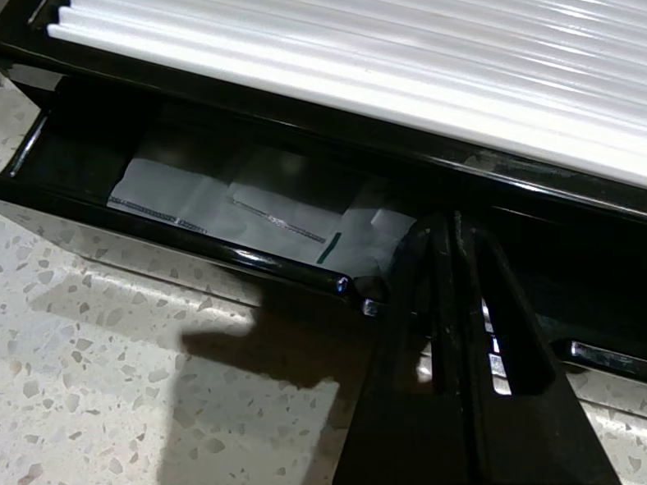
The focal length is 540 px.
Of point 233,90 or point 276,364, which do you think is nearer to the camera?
point 233,90

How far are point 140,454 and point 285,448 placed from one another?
0.128 feet

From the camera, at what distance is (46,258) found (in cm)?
17.6

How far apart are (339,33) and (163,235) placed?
0.181ft

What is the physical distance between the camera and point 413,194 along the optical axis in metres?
0.119

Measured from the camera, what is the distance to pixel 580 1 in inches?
4.51

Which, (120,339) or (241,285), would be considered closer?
(241,285)

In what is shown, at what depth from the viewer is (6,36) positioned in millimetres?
118

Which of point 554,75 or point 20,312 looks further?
point 20,312

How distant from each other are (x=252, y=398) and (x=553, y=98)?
0.111 meters

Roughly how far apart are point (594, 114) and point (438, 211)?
3.8cm

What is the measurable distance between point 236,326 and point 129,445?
0.042 meters

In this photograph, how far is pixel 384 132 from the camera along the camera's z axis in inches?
4.08

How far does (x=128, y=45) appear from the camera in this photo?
11.6cm

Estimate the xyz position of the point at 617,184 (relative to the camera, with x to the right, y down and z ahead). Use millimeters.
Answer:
(56, -11, 95)

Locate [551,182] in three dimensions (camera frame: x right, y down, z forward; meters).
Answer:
(0.043, -0.011, 0.096)

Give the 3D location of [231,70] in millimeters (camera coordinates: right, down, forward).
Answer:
(-18, -34, 111)

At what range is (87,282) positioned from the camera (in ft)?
0.562

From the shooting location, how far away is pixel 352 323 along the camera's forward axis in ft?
0.406

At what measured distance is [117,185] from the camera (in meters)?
0.156
